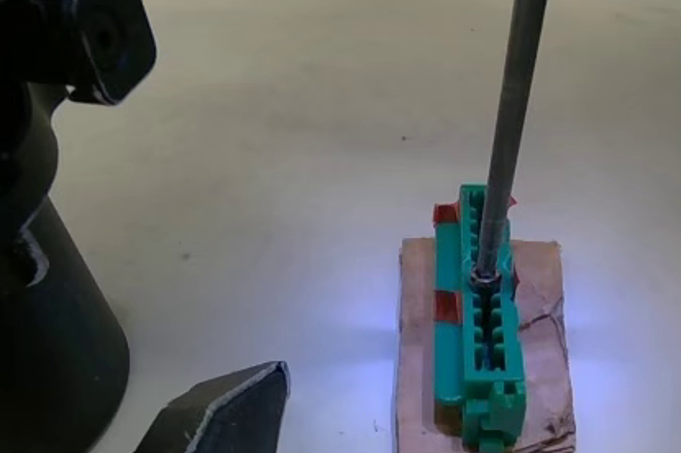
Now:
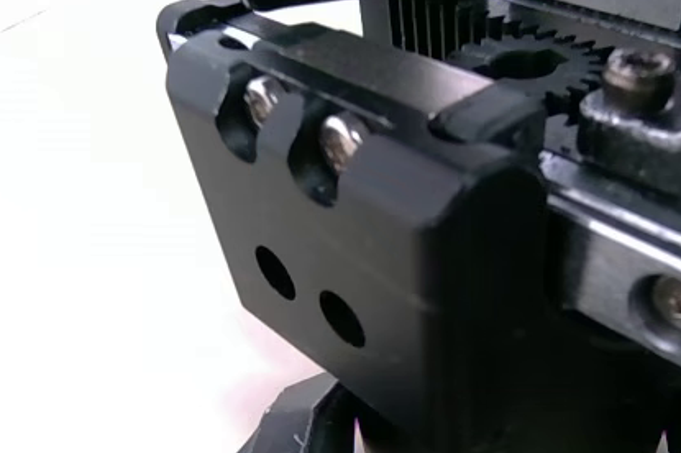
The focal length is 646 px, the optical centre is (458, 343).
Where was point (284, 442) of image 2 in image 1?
on the gripper
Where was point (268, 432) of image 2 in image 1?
on the gripper
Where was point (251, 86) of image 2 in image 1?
out of view
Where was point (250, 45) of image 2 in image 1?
out of view
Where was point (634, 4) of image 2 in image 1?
out of view
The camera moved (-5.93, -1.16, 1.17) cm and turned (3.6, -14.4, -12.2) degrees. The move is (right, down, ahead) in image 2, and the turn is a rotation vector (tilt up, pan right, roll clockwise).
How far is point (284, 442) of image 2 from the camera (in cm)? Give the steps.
Match in image 1: it moves with the camera, so can't triangulate
Depth ~ 6.8 cm
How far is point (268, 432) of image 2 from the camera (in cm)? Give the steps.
Match in image 1: it moves with the camera, so can't triangulate
Depth ~ 7.0 cm
